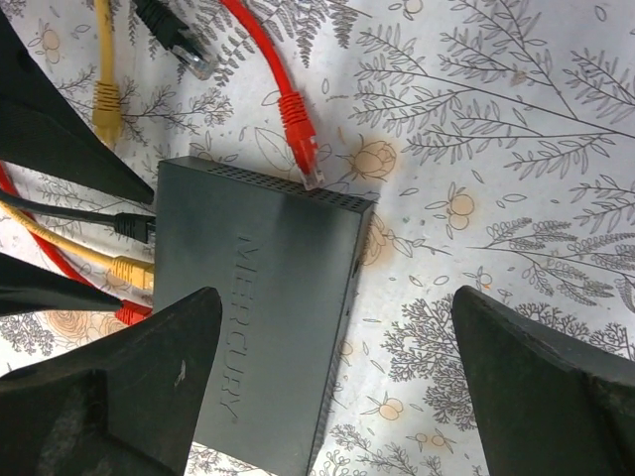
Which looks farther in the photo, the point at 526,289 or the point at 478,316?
the point at 526,289

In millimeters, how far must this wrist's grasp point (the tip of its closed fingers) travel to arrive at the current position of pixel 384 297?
71

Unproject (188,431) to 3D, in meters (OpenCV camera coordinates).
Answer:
(-0.036, 0.054, 0.119)

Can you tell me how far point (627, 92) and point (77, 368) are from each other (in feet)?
0.646

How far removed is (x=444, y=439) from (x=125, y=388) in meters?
0.194

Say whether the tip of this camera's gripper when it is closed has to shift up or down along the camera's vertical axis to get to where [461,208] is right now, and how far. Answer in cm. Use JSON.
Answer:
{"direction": "up", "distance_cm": 3.3}

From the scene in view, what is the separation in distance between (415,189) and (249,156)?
0.272ft

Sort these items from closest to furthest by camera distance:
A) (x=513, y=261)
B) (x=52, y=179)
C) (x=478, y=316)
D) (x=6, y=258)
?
(x=478, y=316), (x=6, y=258), (x=513, y=261), (x=52, y=179)

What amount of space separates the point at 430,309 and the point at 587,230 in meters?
0.078

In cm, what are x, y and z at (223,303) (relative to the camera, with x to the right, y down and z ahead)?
(-4.6, 3.3, 21.4)

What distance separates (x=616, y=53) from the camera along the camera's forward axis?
0.155 m

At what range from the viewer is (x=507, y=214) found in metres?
0.184

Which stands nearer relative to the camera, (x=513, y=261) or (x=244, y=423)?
(x=513, y=261)

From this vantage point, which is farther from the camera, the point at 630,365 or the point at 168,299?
the point at 168,299

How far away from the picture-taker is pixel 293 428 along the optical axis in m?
0.223

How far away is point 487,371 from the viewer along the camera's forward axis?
0.113 metres

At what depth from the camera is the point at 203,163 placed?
0.214 metres

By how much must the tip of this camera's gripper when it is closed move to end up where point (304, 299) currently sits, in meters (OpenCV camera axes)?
(-0.013, 0.009, 0.050)

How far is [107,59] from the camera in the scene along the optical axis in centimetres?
21.9

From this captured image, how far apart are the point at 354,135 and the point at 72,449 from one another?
6.30 inches

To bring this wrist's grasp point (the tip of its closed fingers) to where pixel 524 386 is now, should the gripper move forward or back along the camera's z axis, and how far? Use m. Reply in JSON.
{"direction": "back", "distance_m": 0.060}

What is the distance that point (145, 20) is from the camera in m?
0.202

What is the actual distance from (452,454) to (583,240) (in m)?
0.133

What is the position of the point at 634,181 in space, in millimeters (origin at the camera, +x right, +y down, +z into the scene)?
(127, -23, 165)

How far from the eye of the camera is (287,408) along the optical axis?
221 millimetres

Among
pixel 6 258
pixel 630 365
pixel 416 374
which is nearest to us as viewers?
pixel 630 365

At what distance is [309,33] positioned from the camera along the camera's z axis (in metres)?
0.189
